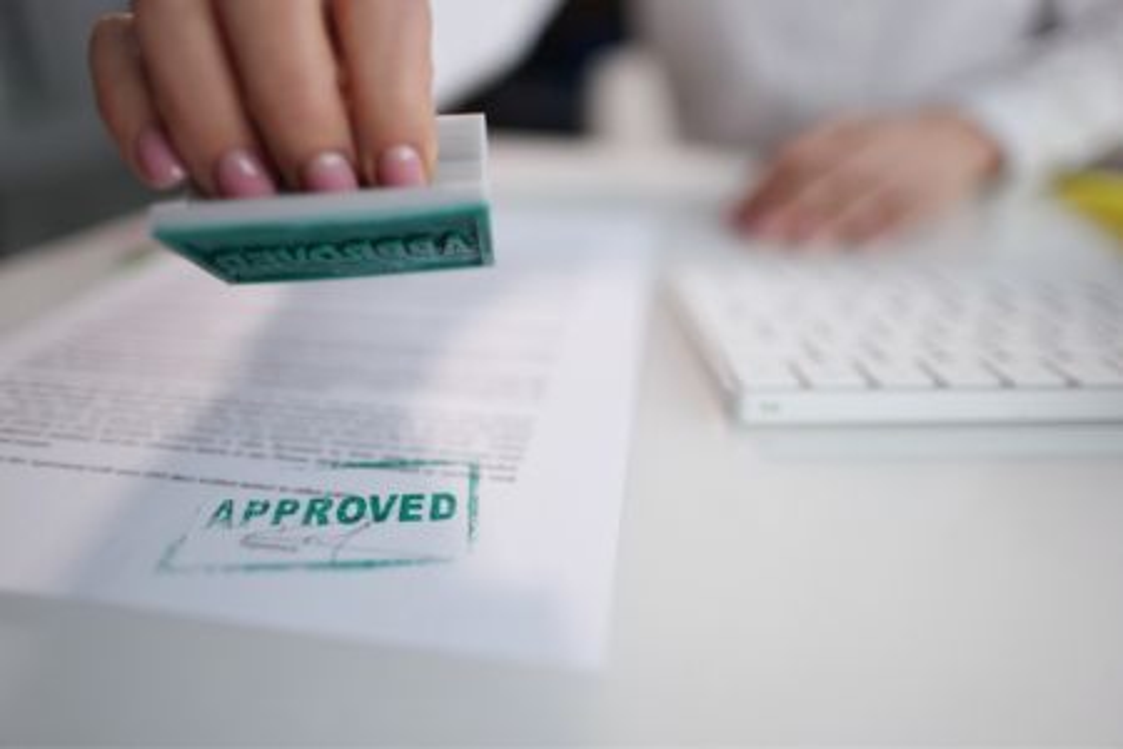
Judging from the image, the rubber stamp is about seven centimetres long.
The distance from the camera to the rubber stamp comes out to twenty centimetres.
